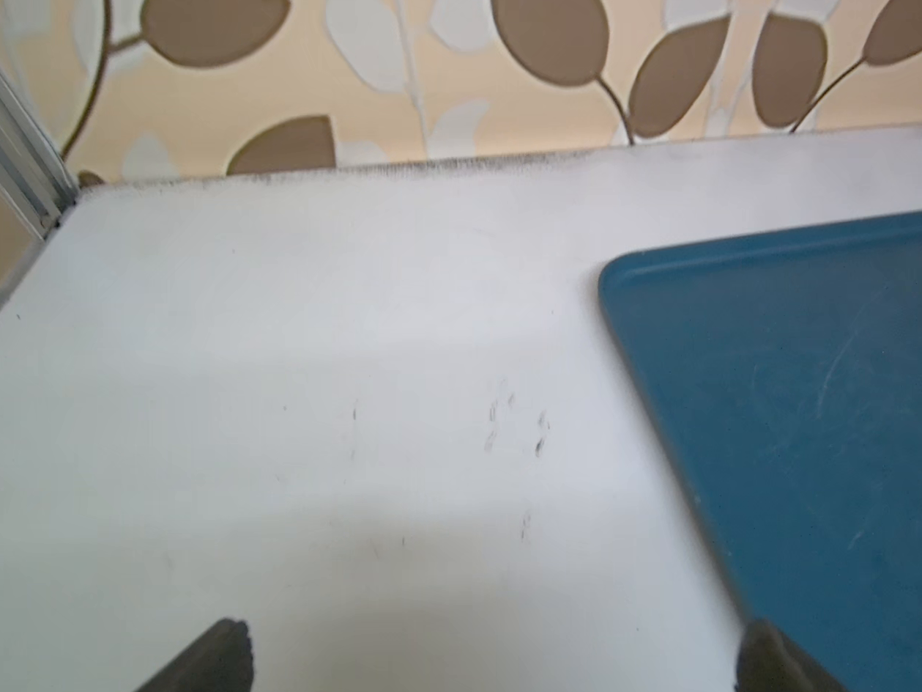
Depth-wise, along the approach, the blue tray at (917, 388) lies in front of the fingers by 15.5 cm.
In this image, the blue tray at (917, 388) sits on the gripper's right.
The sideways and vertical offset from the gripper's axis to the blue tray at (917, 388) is 21.7 cm to the right and 3.4 cm down.
